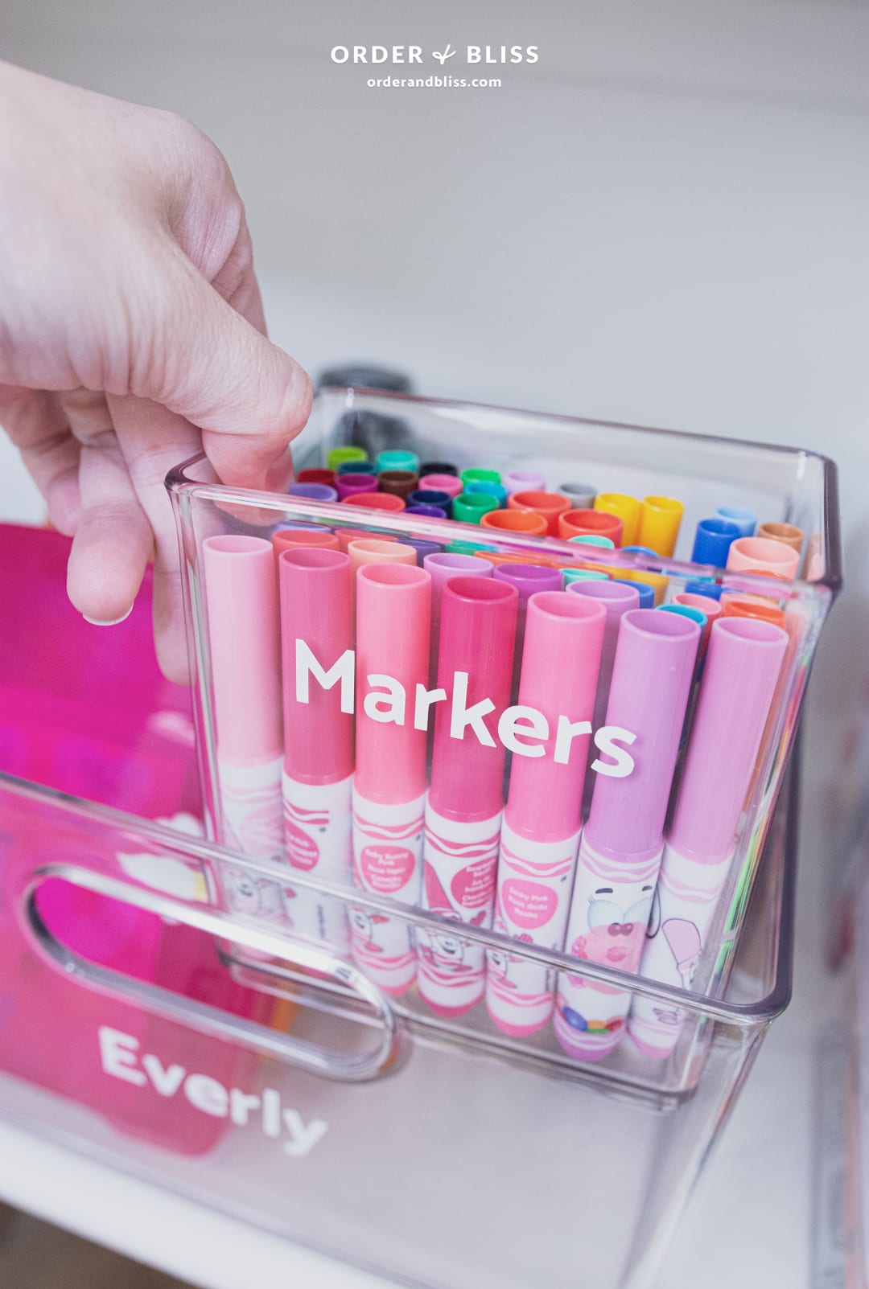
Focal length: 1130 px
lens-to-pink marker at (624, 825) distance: 21.2 centimeters
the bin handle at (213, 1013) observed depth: 24.9 centimeters
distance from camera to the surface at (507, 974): 23.3 centimeters
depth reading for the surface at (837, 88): 25.5 centimeters
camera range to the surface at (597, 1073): 23.7 centimeters
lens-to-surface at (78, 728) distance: 26.8 centimeters
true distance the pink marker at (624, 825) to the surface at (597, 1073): 6.1 centimeters
